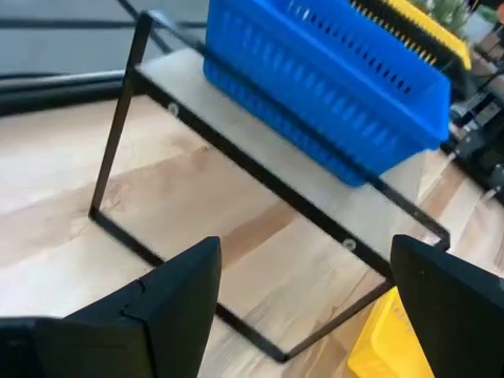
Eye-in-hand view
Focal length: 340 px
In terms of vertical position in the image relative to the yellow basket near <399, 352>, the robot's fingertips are further up.
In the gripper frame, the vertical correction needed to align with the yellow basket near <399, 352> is 0.21 m down.
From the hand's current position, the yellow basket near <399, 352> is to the right.
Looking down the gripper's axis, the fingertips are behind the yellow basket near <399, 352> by 0.17 m.
